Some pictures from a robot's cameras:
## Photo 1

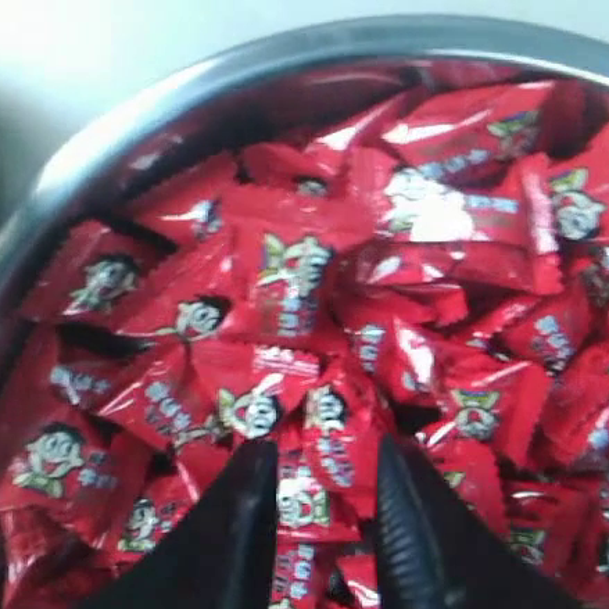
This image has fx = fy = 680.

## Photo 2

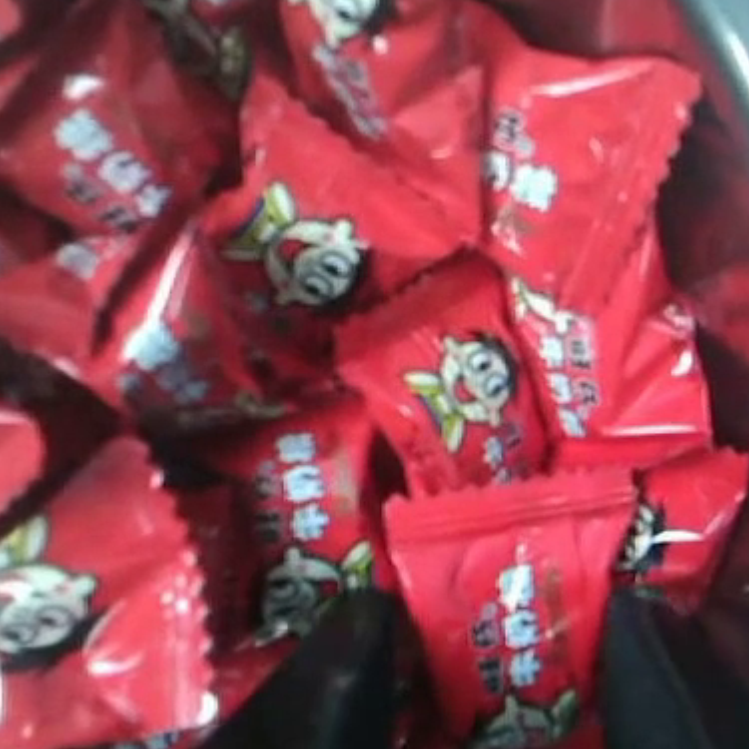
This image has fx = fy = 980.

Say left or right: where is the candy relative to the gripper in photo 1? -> left
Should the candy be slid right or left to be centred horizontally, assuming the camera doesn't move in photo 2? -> left
